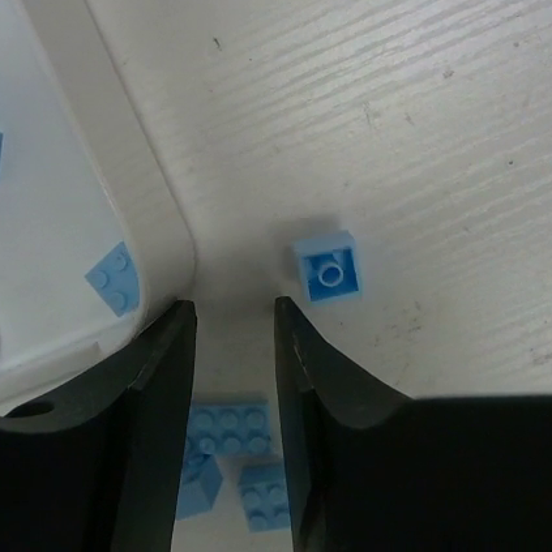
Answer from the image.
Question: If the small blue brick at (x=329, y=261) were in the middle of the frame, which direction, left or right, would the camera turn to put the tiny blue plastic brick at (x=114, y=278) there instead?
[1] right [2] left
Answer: [2] left

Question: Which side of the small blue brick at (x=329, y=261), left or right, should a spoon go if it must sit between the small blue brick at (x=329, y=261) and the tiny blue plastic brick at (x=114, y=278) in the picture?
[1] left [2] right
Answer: [1] left

